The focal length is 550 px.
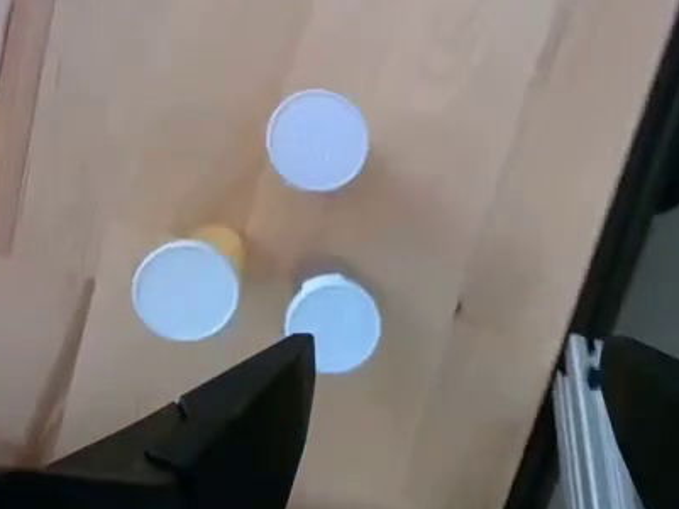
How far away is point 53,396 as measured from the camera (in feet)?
0.727

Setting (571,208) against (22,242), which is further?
(571,208)

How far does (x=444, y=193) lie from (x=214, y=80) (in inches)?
3.84

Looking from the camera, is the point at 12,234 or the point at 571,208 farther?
the point at 571,208

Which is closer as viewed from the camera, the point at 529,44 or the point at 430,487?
the point at 529,44

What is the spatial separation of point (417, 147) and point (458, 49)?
42mm

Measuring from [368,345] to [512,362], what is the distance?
10.6cm

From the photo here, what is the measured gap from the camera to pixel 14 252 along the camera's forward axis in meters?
0.211

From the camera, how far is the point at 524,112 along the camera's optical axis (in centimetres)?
22.2

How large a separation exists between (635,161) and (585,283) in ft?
0.196

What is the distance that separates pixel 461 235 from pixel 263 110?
0.306 feet

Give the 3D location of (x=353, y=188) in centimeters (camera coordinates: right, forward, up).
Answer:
(0.6, 22.0, 2.6)

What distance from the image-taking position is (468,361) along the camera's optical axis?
0.239m

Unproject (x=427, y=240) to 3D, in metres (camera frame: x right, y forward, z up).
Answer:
(0.037, 0.227, 0.006)

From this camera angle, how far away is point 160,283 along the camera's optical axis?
15.5 centimetres

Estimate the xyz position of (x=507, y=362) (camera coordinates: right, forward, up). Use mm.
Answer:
(77, 242, -50)

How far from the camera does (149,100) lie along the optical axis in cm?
20.7

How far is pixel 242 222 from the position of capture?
0.218 metres

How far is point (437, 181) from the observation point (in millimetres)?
223

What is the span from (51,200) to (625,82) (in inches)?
9.14

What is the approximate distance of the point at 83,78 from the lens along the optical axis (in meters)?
0.204
